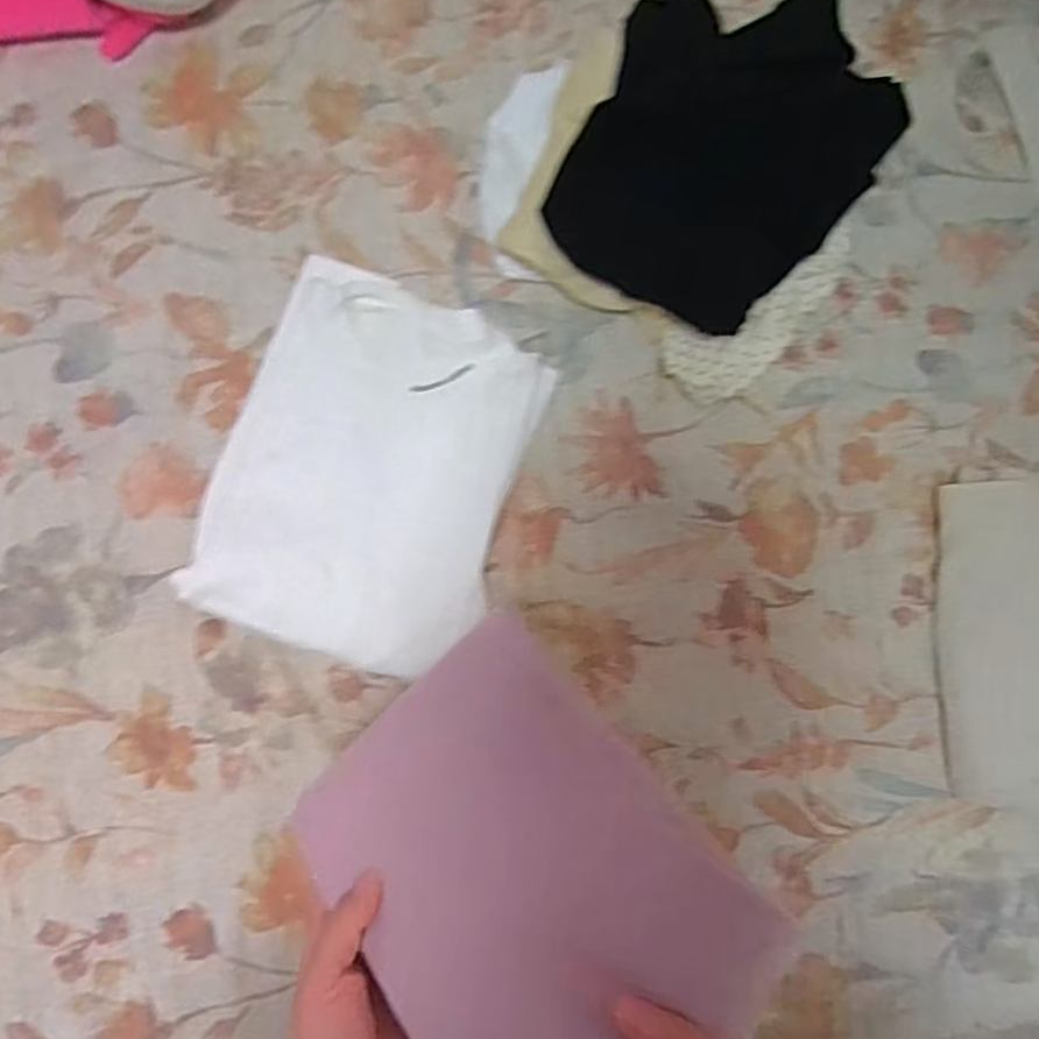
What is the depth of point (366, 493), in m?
0.536
